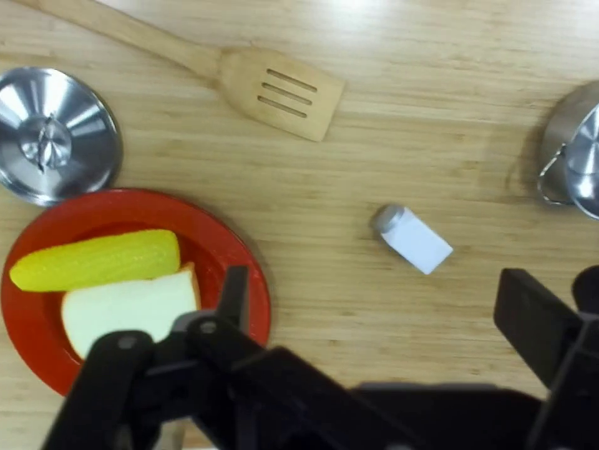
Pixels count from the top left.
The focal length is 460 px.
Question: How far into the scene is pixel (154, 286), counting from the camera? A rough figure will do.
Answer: roughly 441 mm

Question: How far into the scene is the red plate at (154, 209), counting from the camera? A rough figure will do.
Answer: roughly 427 mm

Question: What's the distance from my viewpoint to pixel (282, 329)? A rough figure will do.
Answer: roughly 508 mm

